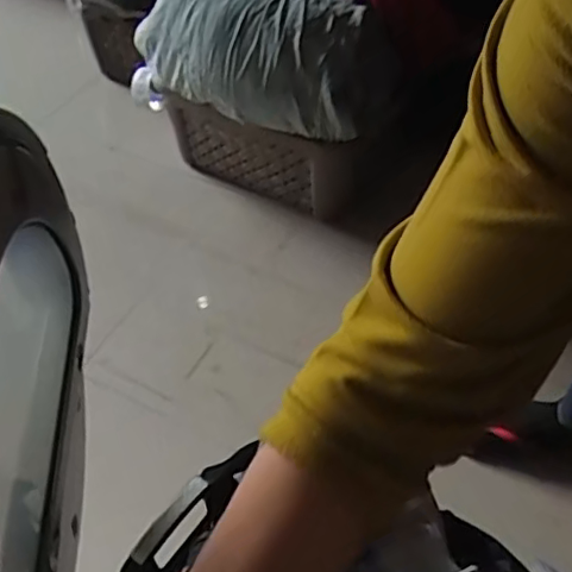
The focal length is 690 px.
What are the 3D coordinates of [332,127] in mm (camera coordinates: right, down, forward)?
(92, -313, 1368)

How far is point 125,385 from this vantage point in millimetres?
1303

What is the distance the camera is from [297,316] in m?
1.46

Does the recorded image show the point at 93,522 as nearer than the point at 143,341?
Yes

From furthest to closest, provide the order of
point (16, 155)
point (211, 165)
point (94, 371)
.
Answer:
point (211, 165) > point (94, 371) > point (16, 155)

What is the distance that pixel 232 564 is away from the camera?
34.2 centimetres

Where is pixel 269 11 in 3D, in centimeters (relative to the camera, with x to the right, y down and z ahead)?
(-3.3, -54.1, 135.5)

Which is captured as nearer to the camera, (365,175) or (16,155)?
(16,155)

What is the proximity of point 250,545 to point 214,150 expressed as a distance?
4.540 ft

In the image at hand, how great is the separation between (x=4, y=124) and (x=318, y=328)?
0.95m

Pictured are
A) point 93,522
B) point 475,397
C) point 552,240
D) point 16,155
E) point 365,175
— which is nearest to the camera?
point 552,240

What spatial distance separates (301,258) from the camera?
1.54m

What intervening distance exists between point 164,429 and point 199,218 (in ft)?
1.90

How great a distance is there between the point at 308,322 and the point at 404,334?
1.13 metres

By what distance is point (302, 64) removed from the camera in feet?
4.22

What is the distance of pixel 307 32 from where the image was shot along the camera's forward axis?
1320 millimetres

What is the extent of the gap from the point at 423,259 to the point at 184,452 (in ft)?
3.42

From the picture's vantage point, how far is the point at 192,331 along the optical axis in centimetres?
144.0

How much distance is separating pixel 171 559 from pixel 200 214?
94.7 centimetres

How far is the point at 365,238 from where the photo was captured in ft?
5.23

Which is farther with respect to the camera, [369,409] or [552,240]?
[369,409]

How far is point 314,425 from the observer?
1.103ft

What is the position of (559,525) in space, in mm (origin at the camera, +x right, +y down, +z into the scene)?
(527, 461, 1354)
